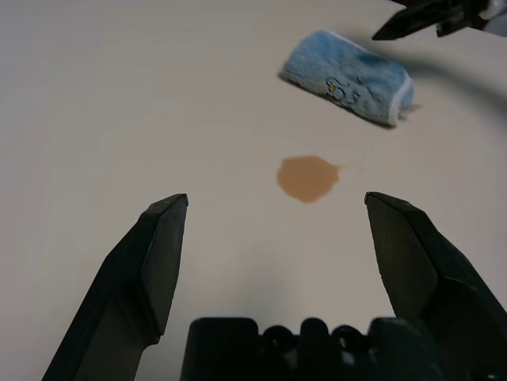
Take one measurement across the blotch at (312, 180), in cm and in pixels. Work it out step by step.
Physical size ≈ 5.0 cm
Edges: (280, 166), (331, 188)
Size in pixels = √((331 - 280)² + (188 - 166)²) = 56 px
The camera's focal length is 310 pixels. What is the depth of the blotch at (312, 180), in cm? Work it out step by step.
Depth = focal length × physical size / size in pixels = 310 × 5.0 / 56 = 27.7 cm
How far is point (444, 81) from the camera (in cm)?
45.2
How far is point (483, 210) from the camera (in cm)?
29.3
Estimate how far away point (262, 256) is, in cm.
22.3
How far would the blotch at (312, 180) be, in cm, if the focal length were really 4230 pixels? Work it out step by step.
Depth = focal length × physical size / size in pixels = 4230 × 5.0 / 56 = 377.7 cm
